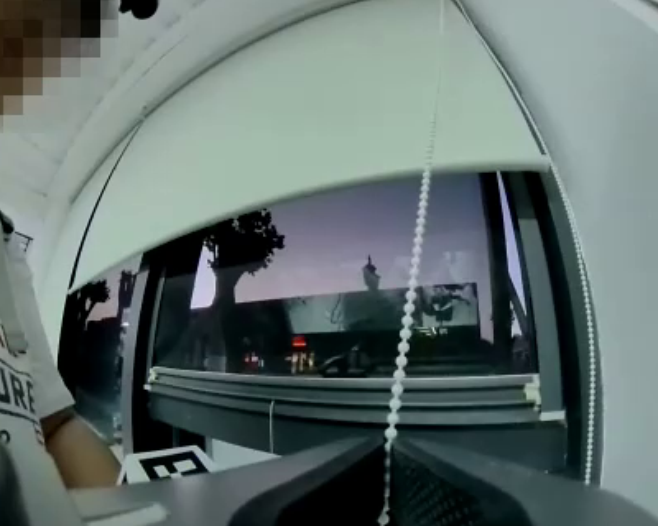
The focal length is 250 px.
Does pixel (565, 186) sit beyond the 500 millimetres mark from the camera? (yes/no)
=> no
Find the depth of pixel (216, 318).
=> Pixel (216, 318) sits about 523 millimetres away.
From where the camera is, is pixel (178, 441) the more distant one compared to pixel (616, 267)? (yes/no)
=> yes
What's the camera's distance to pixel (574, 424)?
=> It's 155 millimetres away.
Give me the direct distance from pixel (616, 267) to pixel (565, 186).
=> 155 millimetres or so.
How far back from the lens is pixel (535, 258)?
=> It's 263 millimetres away.
